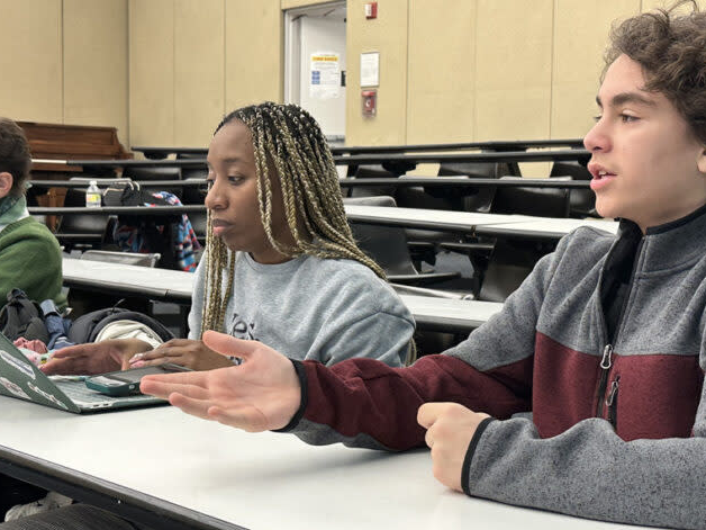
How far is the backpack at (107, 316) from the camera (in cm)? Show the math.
Opposite edges: (67, 338), (174, 335)
True size ~ 21.4 cm
Size in the image = sqrt((174 - 67)**2 + (338 - 335)**2) = 107 px
Focal length ~ 970 px
Distance from the camera = focal length * true size / size in the image = 970 * 21.4 / 107 = 194.0 cm
